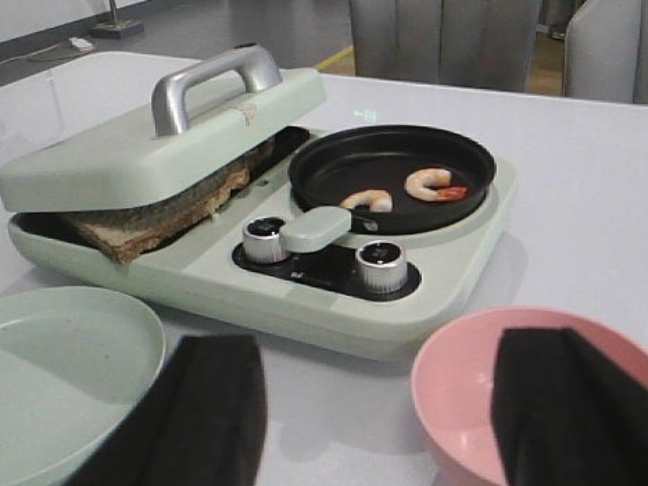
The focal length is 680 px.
- The spot at (x=128, y=438): more than 4cm from the lens or not?
= yes
- How far away does the spot at (x=382, y=250) sit from the point where this was shot? Give it in cm. Leave out the unit.
= 43.0
- Estimate the real-world distance between the spot at (x=600, y=340) and the spot at (x=382, y=250). Give it in cm. Leave out the unit.
= 13.8
- Where along the depth axis is the spot at (x=462, y=372), counting from the camera? Give it in cm. Leave out the unit.
= 39.3
- Estimate depth: the spot at (x=605, y=408). Give it in cm. Leave out the unit.
= 8.5
- Looking at this photo, is the spot at (x=383, y=236) or the spot at (x=600, y=340) farther from where the picture was taken?
= spot at (x=383, y=236)
